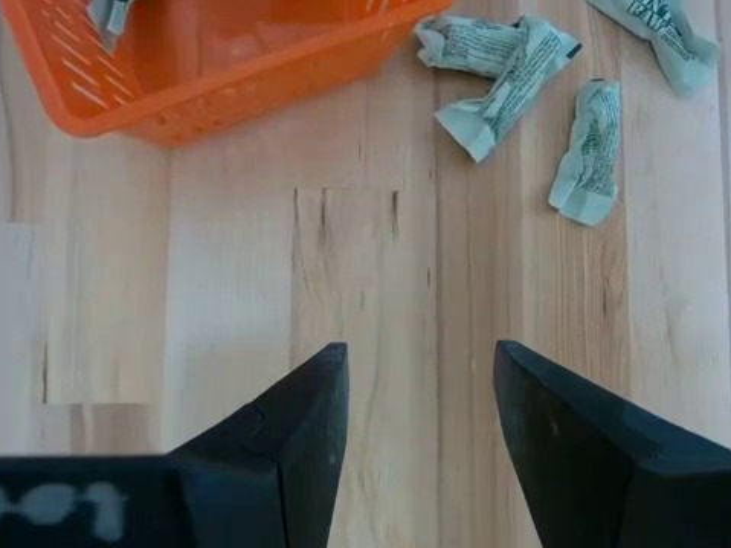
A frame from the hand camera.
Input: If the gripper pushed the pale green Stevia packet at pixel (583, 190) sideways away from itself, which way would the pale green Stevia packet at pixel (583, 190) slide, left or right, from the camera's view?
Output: right
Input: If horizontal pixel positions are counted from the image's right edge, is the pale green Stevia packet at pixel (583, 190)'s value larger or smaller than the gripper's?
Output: smaller
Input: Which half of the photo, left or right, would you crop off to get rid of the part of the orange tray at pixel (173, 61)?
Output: left
